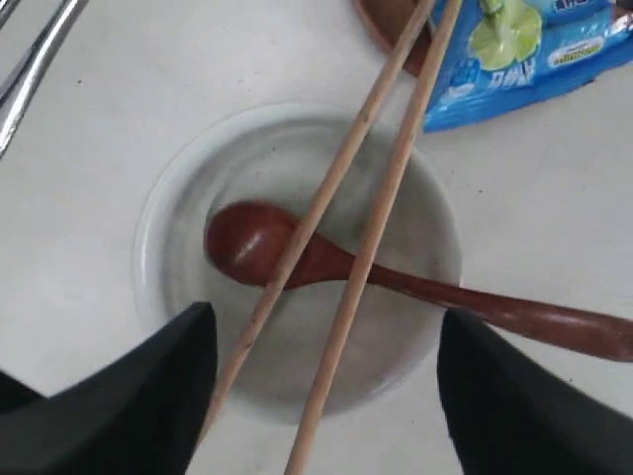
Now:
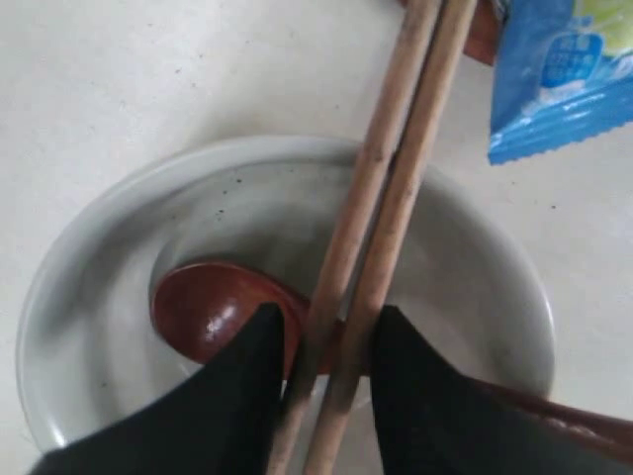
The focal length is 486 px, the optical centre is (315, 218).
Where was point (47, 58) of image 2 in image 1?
[161, 67]
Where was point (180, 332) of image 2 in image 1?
[226, 245]
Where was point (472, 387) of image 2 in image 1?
on the gripper
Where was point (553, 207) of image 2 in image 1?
[478, 191]
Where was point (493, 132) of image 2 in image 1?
[425, 112]
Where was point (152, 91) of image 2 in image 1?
[223, 92]
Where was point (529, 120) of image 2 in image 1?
[446, 108]
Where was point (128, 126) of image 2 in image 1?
[204, 113]
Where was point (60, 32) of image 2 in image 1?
[172, 51]
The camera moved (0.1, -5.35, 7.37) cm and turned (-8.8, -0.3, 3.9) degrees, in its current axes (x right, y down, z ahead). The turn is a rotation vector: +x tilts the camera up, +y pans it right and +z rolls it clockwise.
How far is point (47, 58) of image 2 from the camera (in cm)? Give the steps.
Same point in image 1: (161, 67)
Lens distortion: small
Corrected for the turn = (161, 67) rotated by (8.8, 0.3, -3.9) degrees = (141, -7)
Disparity in x = 141 - 47 = 94 px
Pixels from centre = 141 - 315 = -174 px
Depth = (focal length × move right - pixels from centre × move ahead) / disparity = (486 × 0.1 - (-174) × 7.37) / 94 = (48.6 - (-1282.38)) / 94 = 1330.98 / 94 = 14.2 cm
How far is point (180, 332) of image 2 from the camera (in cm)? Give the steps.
Same point in image 1: (226, 245)
Lens distortion: small
Corrected for the turn = (226, 245) rotated by (8.8, 0.3, -3.9) degrees = (228, 176)
Disparity in y = 176 - 332 = -156 px
Pixels from centre = 176 - 218 = -42 px
Depth = (focal length × move down - pixels from centre × move ahead) / disparity = (486 × (-5.35) - (-42) × 7.37) / (-156) = (-2600.1 - (-309.54)) / (-156) = -2290.56 / (-156) = 14.7 cm
